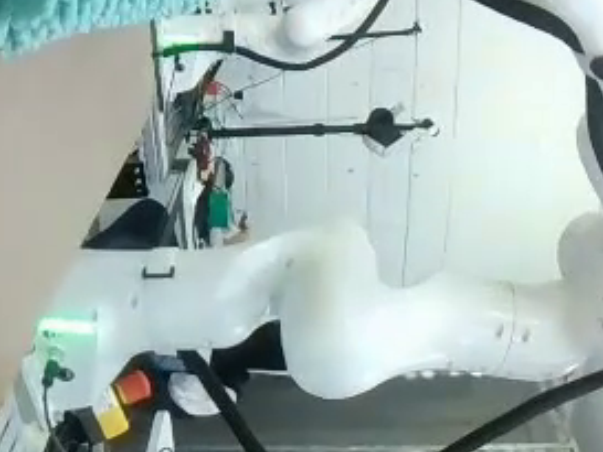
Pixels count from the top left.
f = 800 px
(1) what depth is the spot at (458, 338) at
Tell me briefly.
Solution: 2.6 feet, roughly.
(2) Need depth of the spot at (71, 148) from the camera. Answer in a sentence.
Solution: The depth is 1.9 feet.
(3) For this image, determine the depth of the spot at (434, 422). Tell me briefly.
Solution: 11.1 feet.
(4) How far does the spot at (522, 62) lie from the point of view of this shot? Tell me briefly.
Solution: Roughly 9.8 feet.
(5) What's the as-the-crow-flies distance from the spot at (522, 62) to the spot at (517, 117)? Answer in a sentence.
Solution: That's roughly 0.7 feet.
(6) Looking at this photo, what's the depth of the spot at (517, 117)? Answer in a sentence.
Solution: Its depth is about 10.1 feet.
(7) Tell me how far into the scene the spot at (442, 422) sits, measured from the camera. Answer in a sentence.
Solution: The spot at (442, 422) sits about 11.1 feet away.
